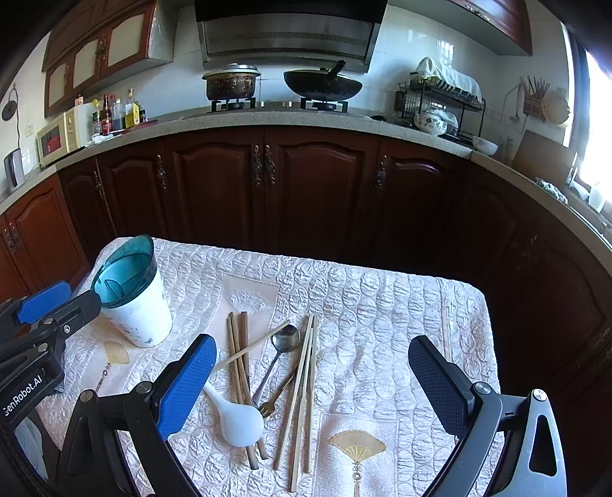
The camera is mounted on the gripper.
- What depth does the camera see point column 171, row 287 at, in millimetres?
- Around 389 millimetres.
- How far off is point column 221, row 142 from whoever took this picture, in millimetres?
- It's 696 millimetres away.
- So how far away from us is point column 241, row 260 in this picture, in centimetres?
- The camera is 40.4 centimetres from point column 241, row 260.
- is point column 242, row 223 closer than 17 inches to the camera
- nope
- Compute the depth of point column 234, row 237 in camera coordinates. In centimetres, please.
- Estimated at 95.1 centimetres.
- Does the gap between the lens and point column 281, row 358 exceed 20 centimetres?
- yep
